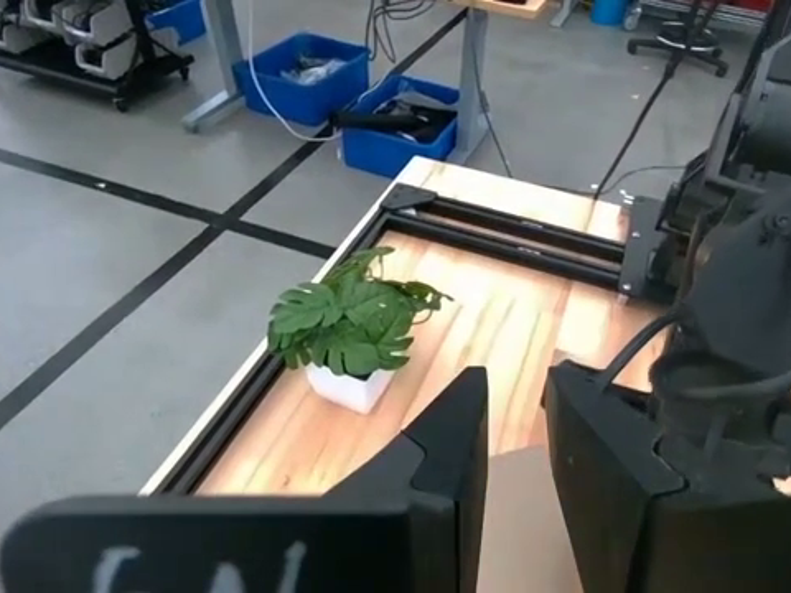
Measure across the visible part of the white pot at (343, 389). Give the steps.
Actual size ~ 6.4 cm
Edges: (312, 386), (383, 392)
Size in pixels = sqrt((383 - 312)**2 + (392 - 386)**2) = 71 px
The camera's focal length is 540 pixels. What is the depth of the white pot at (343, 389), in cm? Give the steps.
Depth = focal length * actual size / size in pixels = 540 * 6.4 / 71 = 48.7 cm
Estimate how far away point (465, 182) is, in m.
0.781
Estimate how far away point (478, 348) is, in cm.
57.0
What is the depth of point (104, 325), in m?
1.609
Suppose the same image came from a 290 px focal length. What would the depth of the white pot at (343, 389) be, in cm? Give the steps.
Depth = focal length * actual size / size in pixels = 290 * 6.4 / 71 = 26.1 cm
